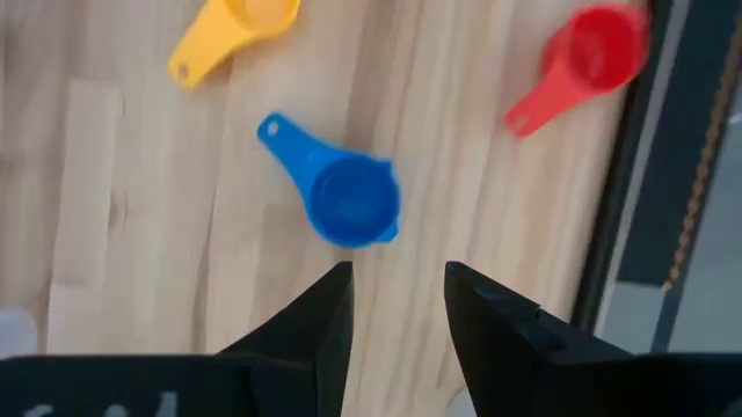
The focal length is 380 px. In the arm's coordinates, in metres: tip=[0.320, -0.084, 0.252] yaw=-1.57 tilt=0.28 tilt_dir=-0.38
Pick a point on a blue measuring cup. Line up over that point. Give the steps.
Blue measuring cup: at (343, 180)
Spot straight below the gripper: (351, 205)
Offset right in the picture ≈ -0.007 m
Offset up in the picture ≈ 0.024 m
Picture right, in the arm's axes = (cos(yaw), sin(yaw)) = (cos(-1.57), sin(-1.57)) = (0.001, -1.000)
Picture up, in the arm's axes = (-sin(yaw), cos(yaw)) = (1.000, 0.001)
Move = offset right × picture right + offset up × picture up = -0.007 × (0.001, -1.000) + 0.024 × (1.000, 0.001) = (0.024, 0.007) m
Goal = tip + move = (0.320, -0.084) + (0.024, 0.007) = (0.344, -0.077) m
Distance to move = √(0.024² + 0.007²) = 0.025 m
Already lined up (within 0.02 m)? 0.025 ≥ 0.02, so no
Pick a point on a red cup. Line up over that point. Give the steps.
Red cup: at (598, 46)
Spot straight below the gripper: (351, 205)
Offset right in the picture ≈ 0.241 m
Offset up in the picture ≈ 0.153 m
Picture right, in the arm's axes = (cos(yaw), sin(yaw)) = (cos(-1.57), sin(-1.57)) = (0.001, -1.000)
Picture up, in the arm's axes = (-sin(yaw), cos(yaw)) = (1.000, 0.001)
Move = offset right × picture right + offset up × picture up = 0.241 × (0.001, -1.000) + 0.153 × (1.000, 0.001) = (0.153, -0.241) m
Goal = tip + move = (0.320, -0.084) + (0.153, -0.241) = (0.473, -0.325) m
Distance to move = √(0.153² + (-0.241)²) = 0.285 m
Already lined up (within 0.02 m)? 0.285 ≥ 0.02, so no
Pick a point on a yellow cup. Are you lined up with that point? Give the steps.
Yellow cup: at (235, 22)
Spot straight below the gripper: (351, 205)
Offset right in the picture ≈ -0.094 m
Offset up in the picture ≈ 0.151 m
Picture right, in the arm's axes = (cos(yaw), sin(yaw)) = (cos(-1.57), sin(-1.57)) = (0.001, -1.000)
Picture up, in the arm's axes = (-sin(yaw), cos(yaw)) = (1.000, 0.001)
Move = offset right × picture right + offset up × picture up = -0.094 × (0.001, -1.000) + 0.151 × (1.000, 0.001) = (0.151, 0.094) m
Goal = tip + move = (0.320, -0.084) + (0.151, 0.094) = (0.471, 0.010) m
Distance to move = √(0.151² + 0.094²) = 0.178 m
Lined up (within 0.02 m)? 0.178 ≥ 0.02, so no
